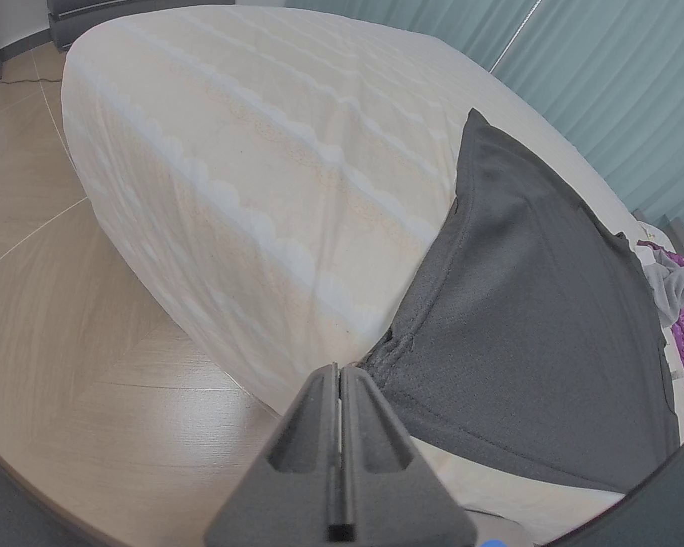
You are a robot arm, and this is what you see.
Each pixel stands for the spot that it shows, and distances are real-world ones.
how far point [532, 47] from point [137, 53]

177.5 centimeters

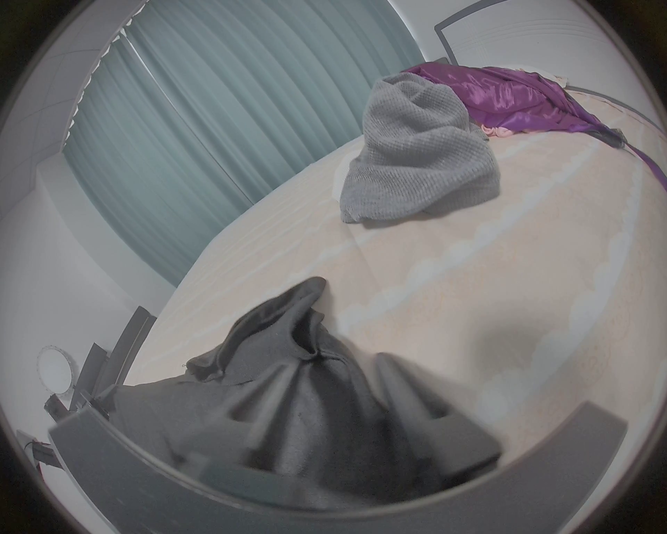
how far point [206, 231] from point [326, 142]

131.7 centimeters

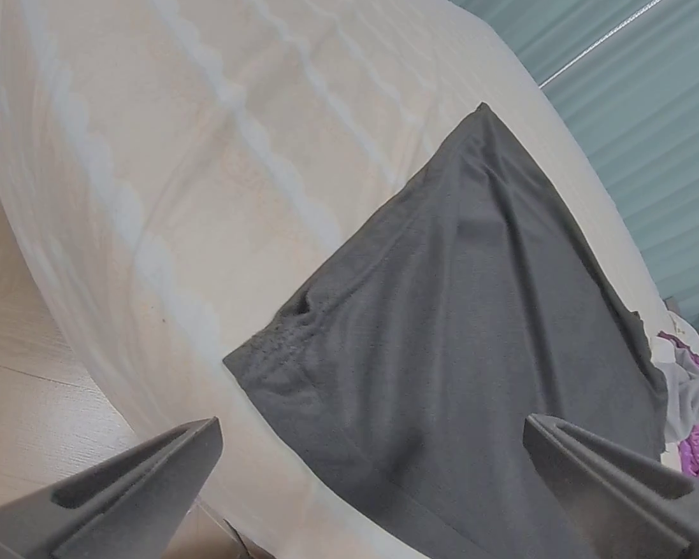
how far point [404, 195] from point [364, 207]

3.2 centimeters

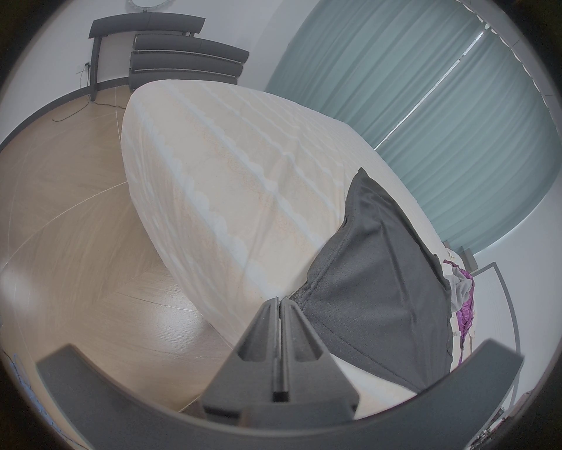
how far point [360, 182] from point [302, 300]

30.9 centimeters

